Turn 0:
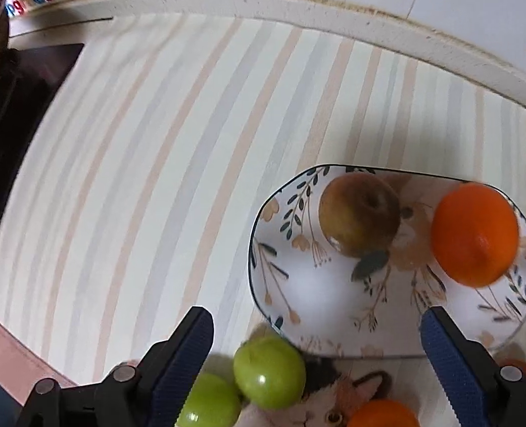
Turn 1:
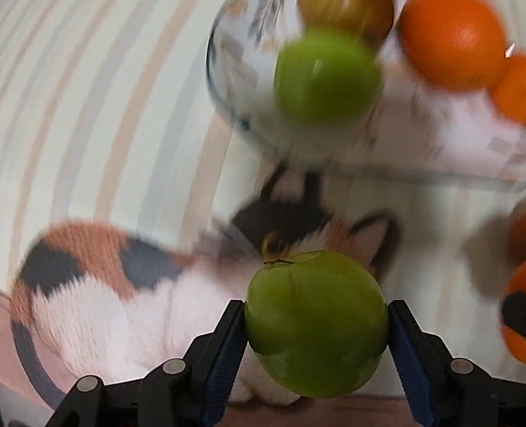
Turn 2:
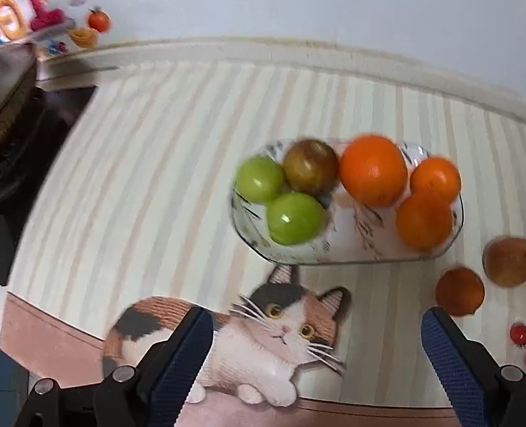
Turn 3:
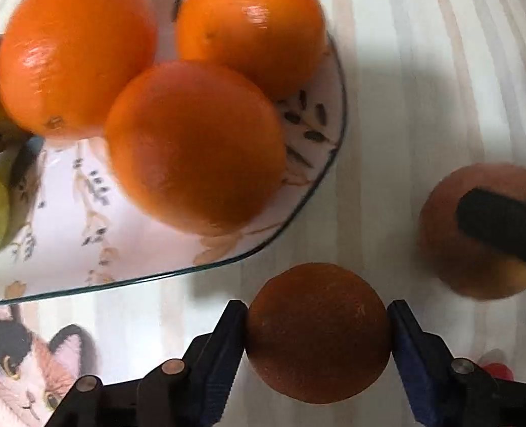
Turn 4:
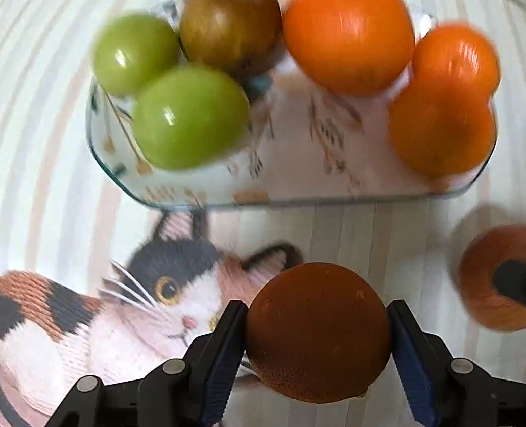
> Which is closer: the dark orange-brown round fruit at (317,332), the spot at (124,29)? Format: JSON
{"answer": "dark orange-brown round fruit at (317,332)"}
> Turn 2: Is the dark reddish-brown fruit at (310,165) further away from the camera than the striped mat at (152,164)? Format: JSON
{"answer": false}
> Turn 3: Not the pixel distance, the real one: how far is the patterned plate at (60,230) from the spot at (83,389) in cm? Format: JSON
{"answer_cm": 9.8}
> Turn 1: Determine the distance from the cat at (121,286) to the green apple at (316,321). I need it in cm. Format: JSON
{"answer_cm": 14.4}
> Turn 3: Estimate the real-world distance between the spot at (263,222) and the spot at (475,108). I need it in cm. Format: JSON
{"answer_cm": 15.3}
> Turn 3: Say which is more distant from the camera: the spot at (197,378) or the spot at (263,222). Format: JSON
{"answer": "spot at (263,222)"}
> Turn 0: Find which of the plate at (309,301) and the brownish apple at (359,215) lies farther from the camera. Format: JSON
{"answer": "plate"}
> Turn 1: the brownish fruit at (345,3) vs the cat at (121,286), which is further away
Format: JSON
{"answer": "cat"}
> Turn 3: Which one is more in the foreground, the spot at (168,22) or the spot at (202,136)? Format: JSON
{"answer": "spot at (202,136)"}
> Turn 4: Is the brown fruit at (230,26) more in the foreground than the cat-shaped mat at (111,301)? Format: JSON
{"answer": true}
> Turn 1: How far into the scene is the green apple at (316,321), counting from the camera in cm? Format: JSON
{"answer_cm": 9.2}
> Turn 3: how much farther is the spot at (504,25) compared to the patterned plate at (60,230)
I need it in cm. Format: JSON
{"answer_cm": 2.7}
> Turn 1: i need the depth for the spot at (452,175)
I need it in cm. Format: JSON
{"answer_cm": 18.8}
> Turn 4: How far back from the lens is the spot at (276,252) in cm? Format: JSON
{"answer_cm": 19.0}
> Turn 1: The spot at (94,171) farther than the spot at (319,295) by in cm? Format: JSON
{"answer_cm": 9.7}
